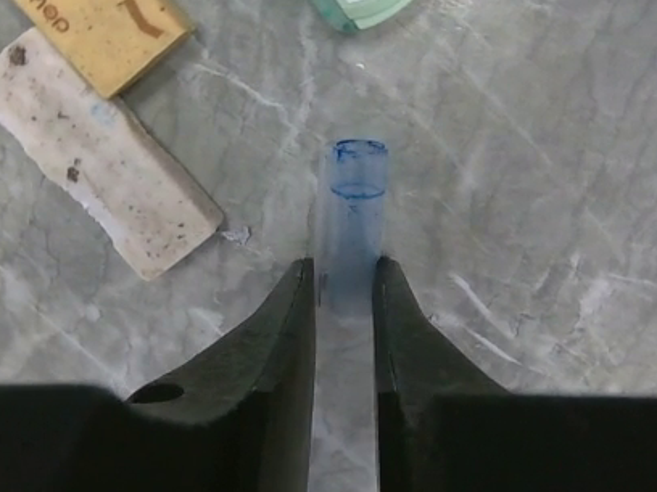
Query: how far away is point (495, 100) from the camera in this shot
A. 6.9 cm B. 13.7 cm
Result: B
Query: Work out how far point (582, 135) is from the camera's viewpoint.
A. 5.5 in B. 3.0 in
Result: A
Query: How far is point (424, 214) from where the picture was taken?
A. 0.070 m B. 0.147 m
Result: B
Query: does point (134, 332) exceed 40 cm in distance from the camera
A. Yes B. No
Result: B
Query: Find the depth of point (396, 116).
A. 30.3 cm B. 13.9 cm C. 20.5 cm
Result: B
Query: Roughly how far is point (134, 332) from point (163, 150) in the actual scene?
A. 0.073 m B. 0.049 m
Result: B
